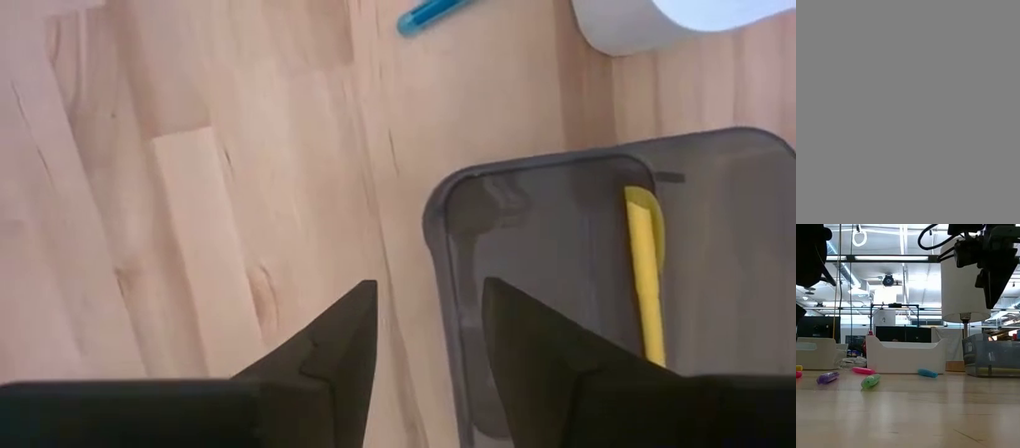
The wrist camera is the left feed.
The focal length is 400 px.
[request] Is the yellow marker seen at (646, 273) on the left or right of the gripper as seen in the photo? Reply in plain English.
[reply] The yellow marker seen at (646, 273) lies to the gripper's right.
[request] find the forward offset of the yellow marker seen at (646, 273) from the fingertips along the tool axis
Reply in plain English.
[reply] For the fingertips to be even with the yellow marker seen at (646, 273), the arm must advance 105 millimeters.
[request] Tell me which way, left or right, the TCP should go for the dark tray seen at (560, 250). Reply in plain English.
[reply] To line up with the dark tray seen at (560, 250), the gripper must shift right.
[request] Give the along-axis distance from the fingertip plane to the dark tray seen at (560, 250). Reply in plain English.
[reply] Along the gripper's pointing direction, the dark tray seen at (560, 250) lies ahead of the fingertips by 122 millimeters.
